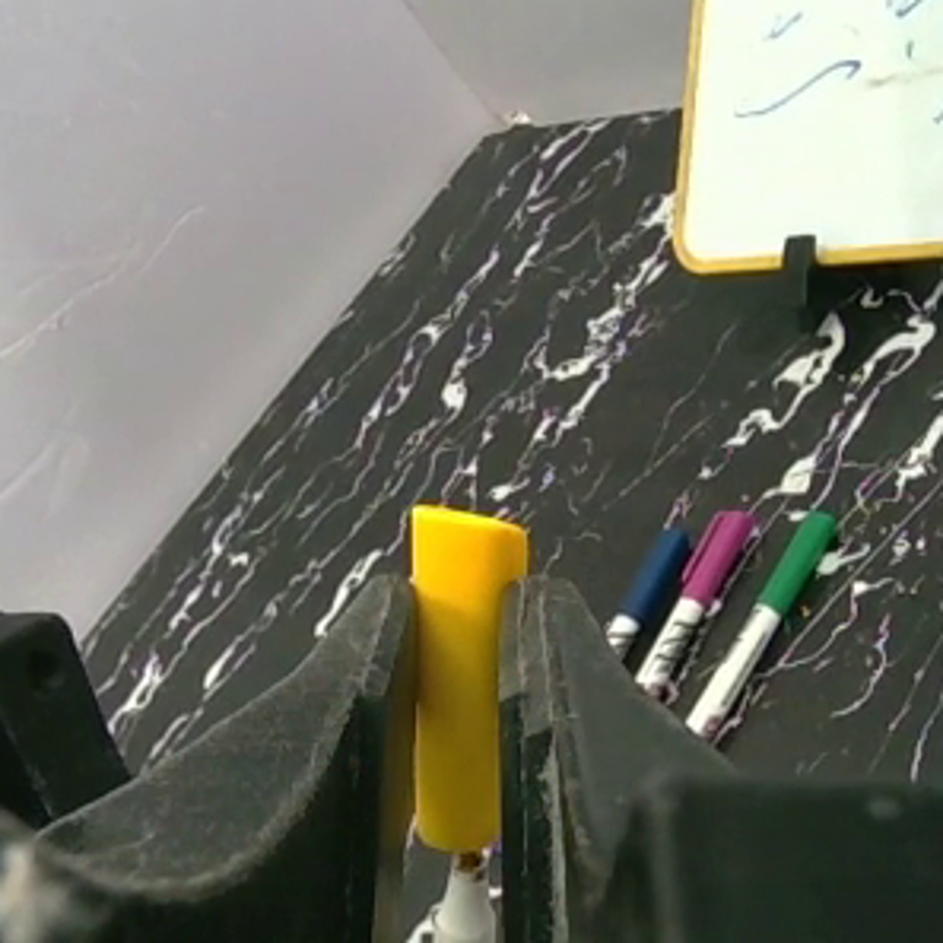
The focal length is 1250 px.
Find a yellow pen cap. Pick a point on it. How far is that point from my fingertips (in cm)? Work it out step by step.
Where the fingertips would meet: pixel (464, 600), depth: about 14.9 cm
Yellow pen cap: pixel (458, 687), depth: about 14.5 cm
Ahead = object depth - fingertip depth = 14.5 - 14.9 = -0.4 cm
Right of the fingertips: about 0.0 cm
Down from the fingertips: about 1.0 cm
Distance = sqrt(ahead^2 + right^2 + down^2) = sqrt((-0.4)^2 + 0.0^2 + 1.0^2) = 1.1 cm
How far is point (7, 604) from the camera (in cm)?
74.4
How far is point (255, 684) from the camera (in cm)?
60.5
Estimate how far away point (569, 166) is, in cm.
78.2
